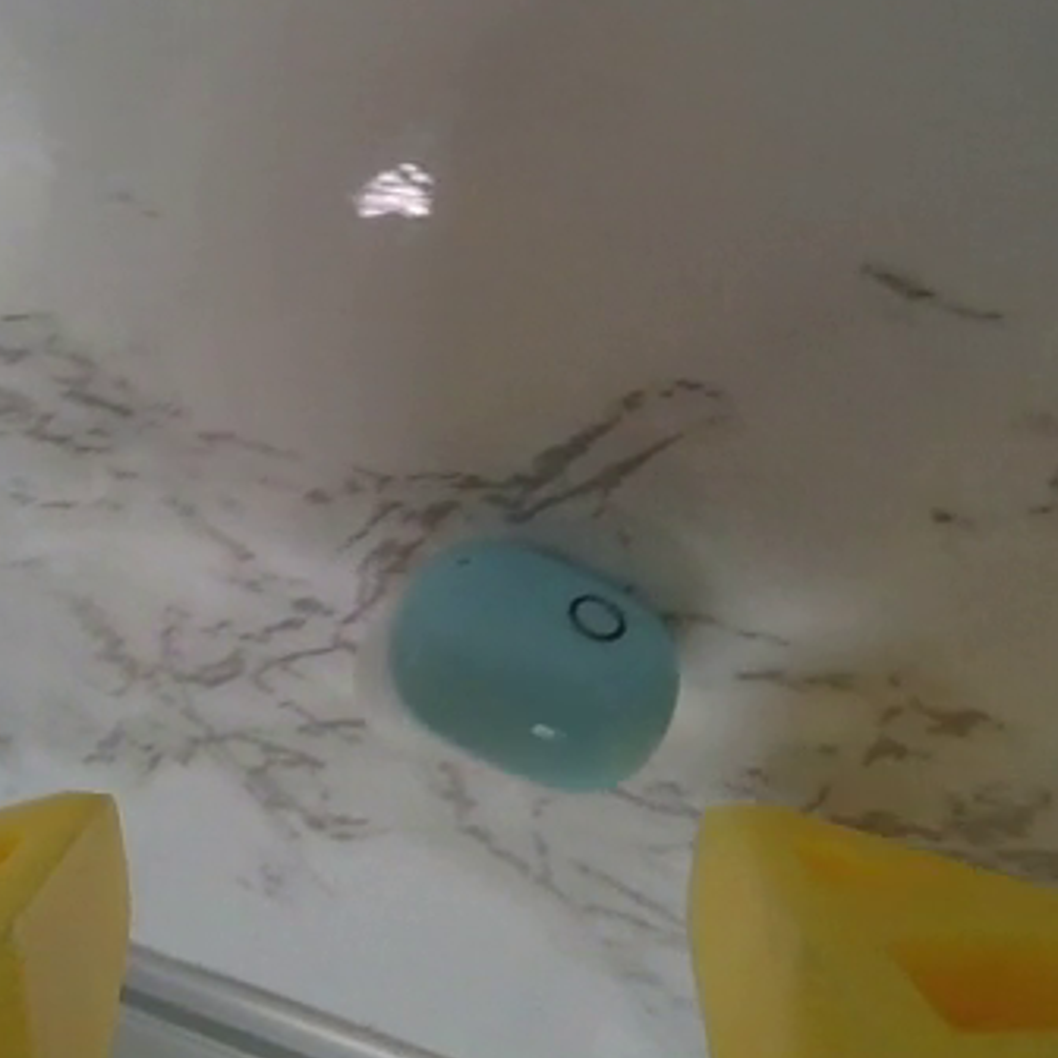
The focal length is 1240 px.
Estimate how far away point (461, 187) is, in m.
0.080
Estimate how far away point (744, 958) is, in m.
0.080
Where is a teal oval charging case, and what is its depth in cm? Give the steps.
Location: (540, 669)
Edge pixels: (400, 602), (666, 725)
Span in the image = √((666 − 400)² + (725 − 602)²) = 293 px
Real span ≈ 2.1 cm
Distance = focal length × real span ÷ span in the image = 1240 × 2.1 ÷ 293 = 8.9 cm
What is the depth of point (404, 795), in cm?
12.1
